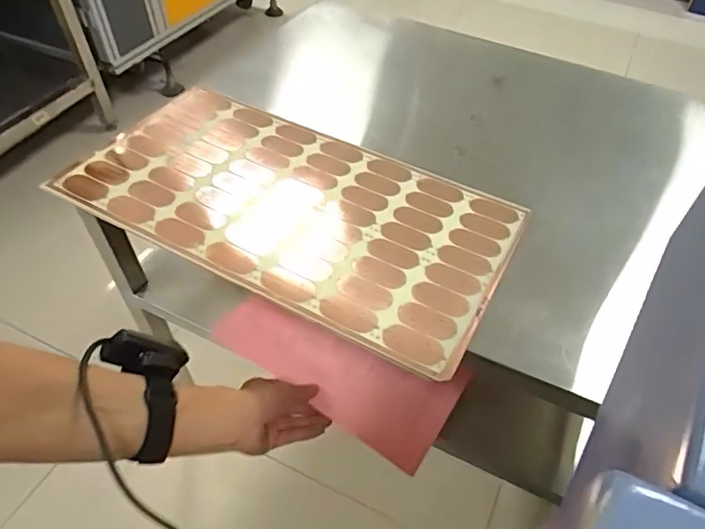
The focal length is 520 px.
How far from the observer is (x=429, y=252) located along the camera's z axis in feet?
1.823

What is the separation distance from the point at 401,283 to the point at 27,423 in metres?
0.323

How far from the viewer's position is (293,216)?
595mm

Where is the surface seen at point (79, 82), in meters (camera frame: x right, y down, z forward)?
(-0.824, -0.554, 1.659)

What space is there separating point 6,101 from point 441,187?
1.844 m

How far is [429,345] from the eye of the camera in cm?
47.3

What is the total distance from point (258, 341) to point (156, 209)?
199 mm

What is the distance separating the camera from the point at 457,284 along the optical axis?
52.6cm

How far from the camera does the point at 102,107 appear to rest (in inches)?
69.29

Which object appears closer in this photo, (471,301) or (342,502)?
(471,301)

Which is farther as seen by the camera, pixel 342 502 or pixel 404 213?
pixel 342 502

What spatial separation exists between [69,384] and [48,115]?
150.7 cm

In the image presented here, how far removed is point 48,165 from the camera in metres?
1.733

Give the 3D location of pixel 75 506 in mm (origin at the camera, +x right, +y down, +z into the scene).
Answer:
(-385, 338, 763)

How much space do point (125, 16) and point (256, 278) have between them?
1.534 meters

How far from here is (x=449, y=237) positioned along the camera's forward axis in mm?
571

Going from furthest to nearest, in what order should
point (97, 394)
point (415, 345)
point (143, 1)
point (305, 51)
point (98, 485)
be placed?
1. point (143, 1)
2. point (305, 51)
3. point (98, 485)
4. point (415, 345)
5. point (97, 394)

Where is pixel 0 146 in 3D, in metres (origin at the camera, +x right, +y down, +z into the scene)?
(-1.026, -0.346, 1.616)

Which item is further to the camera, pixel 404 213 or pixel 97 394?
pixel 404 213

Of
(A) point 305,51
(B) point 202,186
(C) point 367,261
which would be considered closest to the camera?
(C) point 367,261

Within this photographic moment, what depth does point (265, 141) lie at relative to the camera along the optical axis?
684 mm

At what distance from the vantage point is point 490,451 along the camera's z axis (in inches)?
25.68

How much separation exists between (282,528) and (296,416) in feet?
1.839
